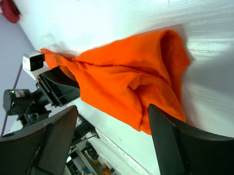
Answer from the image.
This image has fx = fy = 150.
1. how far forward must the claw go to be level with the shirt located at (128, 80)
4.5 cm
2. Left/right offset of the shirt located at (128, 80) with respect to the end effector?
Right 1.9 cm
